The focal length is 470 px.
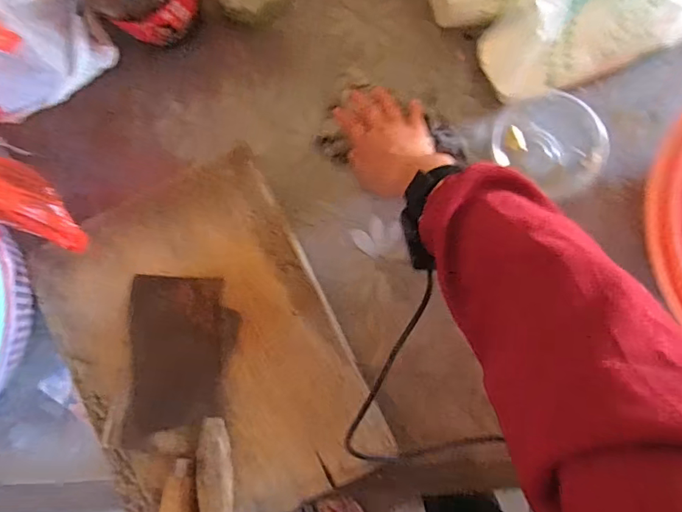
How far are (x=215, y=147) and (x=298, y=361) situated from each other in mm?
273

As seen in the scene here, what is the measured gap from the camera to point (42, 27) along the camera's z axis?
0.47m

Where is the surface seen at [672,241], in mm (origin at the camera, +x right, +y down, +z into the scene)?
(297, -13, 411)

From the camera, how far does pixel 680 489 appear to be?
0.17 m

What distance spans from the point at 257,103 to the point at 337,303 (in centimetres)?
25.9

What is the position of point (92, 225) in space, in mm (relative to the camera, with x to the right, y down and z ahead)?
(-281, -36, 546)

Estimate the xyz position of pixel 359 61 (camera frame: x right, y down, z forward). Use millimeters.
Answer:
(23, -237, 559)

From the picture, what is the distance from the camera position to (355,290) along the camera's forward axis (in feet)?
1.80

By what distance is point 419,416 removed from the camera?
522 mm

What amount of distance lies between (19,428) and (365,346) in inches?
15.78

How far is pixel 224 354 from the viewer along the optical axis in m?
0.52

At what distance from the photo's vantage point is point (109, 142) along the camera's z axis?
0.58m

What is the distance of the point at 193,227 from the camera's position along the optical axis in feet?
1.76

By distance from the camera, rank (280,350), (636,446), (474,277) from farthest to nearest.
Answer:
(280,350), (474,277), (636,446)

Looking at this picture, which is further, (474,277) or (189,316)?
(189,316)

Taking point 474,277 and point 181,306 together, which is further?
point 181,306

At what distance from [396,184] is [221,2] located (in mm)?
309

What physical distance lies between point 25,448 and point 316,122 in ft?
1.63

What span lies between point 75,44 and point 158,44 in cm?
8.3

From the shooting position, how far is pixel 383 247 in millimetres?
542

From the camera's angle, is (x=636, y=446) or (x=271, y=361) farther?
(x=271, y=361)

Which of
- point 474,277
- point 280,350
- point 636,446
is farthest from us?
point 280,350

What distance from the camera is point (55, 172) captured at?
56.7 centimetres
